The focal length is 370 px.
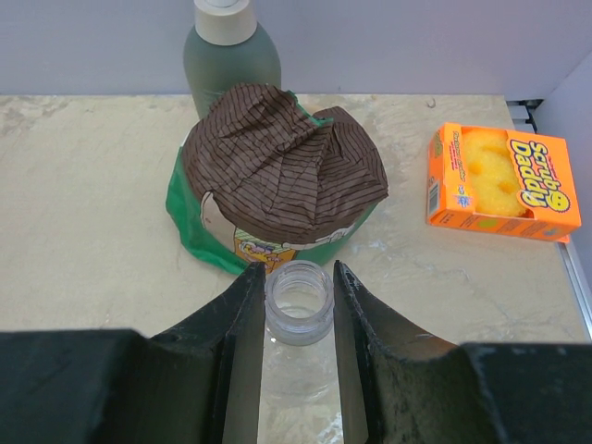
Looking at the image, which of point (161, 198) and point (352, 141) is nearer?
point (352, 141)

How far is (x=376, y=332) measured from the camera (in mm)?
80

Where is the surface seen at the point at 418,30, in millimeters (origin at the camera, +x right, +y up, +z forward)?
(119, 202, 371)

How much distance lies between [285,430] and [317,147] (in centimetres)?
23.0

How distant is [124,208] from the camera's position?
0.37 metres

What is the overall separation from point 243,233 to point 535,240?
0.31 m

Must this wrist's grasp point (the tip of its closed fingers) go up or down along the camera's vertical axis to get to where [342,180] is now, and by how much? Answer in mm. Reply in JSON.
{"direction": "up", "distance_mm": 50}

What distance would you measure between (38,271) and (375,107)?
0.40 metres

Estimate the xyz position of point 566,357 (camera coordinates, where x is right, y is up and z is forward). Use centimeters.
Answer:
(2.4, -1.2, 3.3)

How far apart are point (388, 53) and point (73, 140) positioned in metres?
0.36

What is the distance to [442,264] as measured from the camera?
365 mm

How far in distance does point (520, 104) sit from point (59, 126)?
1.881 feet

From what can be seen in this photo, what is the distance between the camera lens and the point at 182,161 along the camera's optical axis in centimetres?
27.6

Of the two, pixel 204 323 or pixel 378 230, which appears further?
pixel 378 230

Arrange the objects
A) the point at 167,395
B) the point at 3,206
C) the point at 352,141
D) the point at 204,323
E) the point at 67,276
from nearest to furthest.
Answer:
1. the point at 167,395
2. the point at 204,323
3. the point at 352,141
4. the point at 67,276
5. the point at 3,206

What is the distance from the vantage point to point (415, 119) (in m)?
0.43

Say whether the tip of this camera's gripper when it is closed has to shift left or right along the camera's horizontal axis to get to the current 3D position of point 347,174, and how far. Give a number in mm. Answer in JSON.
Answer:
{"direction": "right", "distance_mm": 32}

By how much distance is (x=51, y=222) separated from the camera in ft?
1.18

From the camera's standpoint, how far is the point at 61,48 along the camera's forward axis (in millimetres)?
368

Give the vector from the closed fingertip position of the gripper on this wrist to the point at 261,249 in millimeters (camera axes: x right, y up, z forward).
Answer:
(-30, 2, 121)

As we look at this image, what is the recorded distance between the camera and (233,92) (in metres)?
0.26

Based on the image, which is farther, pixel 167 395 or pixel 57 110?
pixel 57 110

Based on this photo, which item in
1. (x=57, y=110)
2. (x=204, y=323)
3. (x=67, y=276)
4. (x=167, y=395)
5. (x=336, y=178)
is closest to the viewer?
(x=167, y=395)

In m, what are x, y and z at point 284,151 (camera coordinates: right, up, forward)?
(-0.013, 0.052, 0.247)

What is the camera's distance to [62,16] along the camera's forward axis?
0.34 m

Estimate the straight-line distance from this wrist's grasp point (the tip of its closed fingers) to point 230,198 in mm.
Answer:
116

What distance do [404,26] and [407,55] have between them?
0.04m
